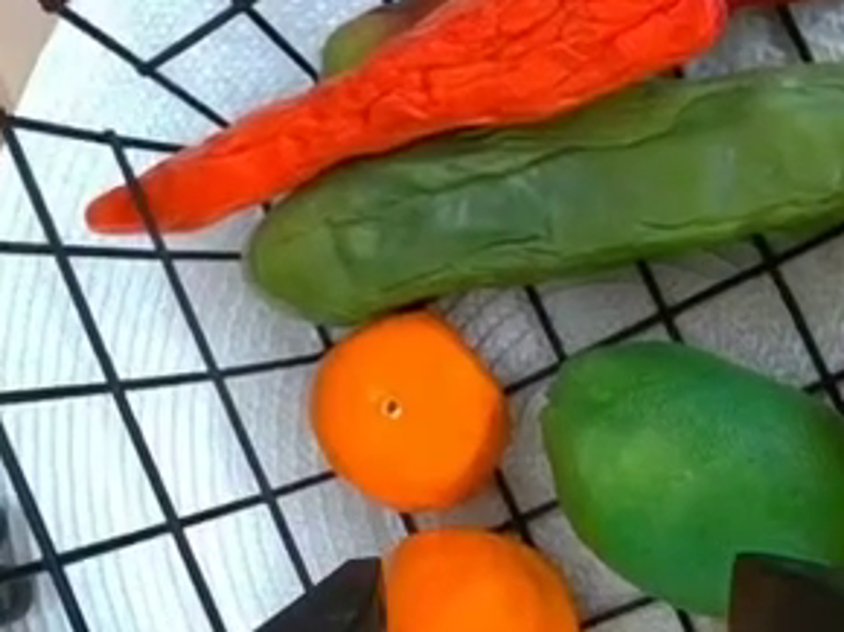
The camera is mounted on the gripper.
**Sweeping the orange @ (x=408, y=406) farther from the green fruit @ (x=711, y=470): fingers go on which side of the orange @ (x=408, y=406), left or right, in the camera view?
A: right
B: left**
A

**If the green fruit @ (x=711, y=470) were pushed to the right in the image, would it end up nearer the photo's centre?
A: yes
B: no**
B

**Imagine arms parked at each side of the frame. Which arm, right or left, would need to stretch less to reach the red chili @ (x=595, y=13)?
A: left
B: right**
B

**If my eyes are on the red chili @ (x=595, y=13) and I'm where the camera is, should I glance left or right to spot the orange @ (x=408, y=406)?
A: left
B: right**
A

